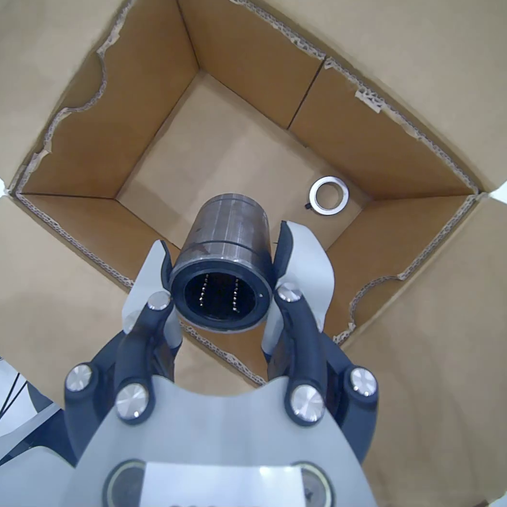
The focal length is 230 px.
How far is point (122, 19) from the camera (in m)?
0.163
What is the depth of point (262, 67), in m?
0.207
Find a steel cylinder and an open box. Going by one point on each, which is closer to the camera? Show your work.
Steel cylinder: at (220, 287), depth ≈ 11.5 cm
Open box: at (242, 61), depth ≈ 21.9 cm
Comparison: 11.5 < 21.9
Answer: steel cylinder
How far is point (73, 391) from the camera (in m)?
0.067
